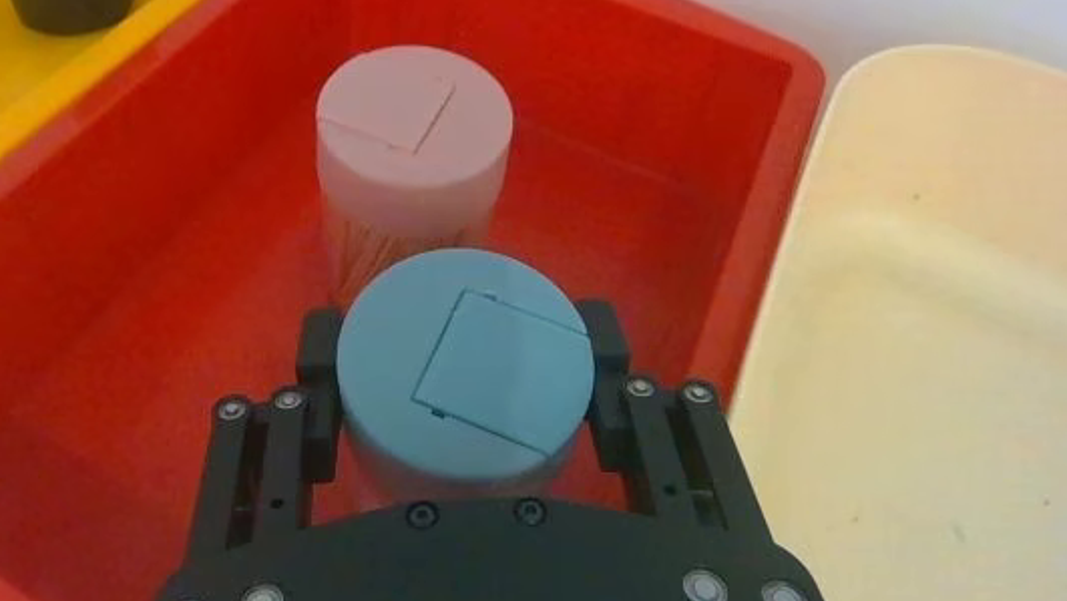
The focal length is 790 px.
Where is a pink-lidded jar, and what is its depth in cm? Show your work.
Position in the image: (412, 117)
Edge pixels: (320, 176), (503, 176)
Span in the image = 503 - 320 = 183 px
Actual span ≈ 4.5 cm
Distance = focal length * actual span / span in the image = 790 * 4.5 / 183 = 19.4 cm
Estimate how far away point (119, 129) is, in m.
0.22
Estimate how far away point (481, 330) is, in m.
0.16
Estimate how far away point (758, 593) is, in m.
0.10
